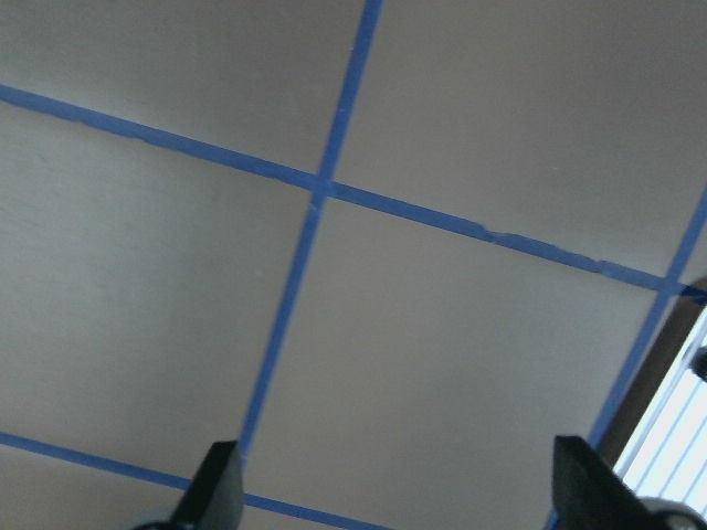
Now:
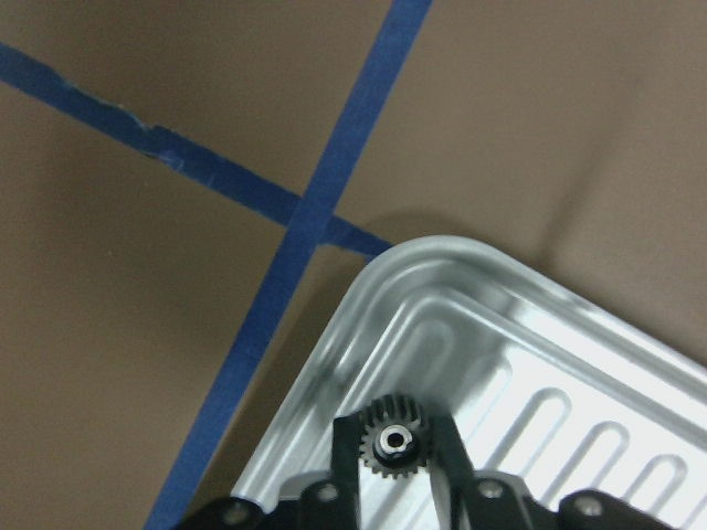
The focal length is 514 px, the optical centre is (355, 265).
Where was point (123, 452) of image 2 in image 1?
[582, 401]
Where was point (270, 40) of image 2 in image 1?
[648, 216]
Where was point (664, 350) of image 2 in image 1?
out of view
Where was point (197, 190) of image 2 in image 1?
[616, 283]
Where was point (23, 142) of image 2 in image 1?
[536, 277]
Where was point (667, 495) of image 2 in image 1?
out of view
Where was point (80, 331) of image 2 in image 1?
[562, 353]
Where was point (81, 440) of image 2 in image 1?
[562, 400]
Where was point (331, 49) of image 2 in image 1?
[675, 215]
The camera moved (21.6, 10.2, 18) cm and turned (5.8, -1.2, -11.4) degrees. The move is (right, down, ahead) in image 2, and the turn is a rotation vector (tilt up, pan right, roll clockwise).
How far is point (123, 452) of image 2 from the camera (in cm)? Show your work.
Match in image 1: (582, 401)
Lens distortion: small
Corrected for the turn = (582, 401) rotated by (-5.8, 1.2, 11.4) degrees = (565, 506)
Disparity in x = 565 − 123 = 442 px
Pixels from centre = 565 − 355 = 210 px
Depth = (focal length × move right − pixels from centre × move ahead) ÷ disparity = (514 × 21.6 − 210 × 18) ÷ 442 = (11102.4 − 3780) ÷ 442 = 7322.4 ÷ 442 = 16.6 cm
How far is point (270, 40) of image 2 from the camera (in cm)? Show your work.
Match in image 1: (648, 216)
Lens distortion: small
Corrected for the turn = (648, 216) rotated by (-5.8, 1.2, 11.4) degrees = (662, 328)
Disparity in x = 662 − 270 = 392 px
Pixels from centre = 662 − 355 = 307 px
Depth = (focal length × move right − pixels from centre × move ahead) ÷ disparity = (514 × 21.6 − 307 × 18) ÷ 392 = (11102.4 − 5526) ÷ 392 = 5576.4 ÷ 392 = 14.2 cm
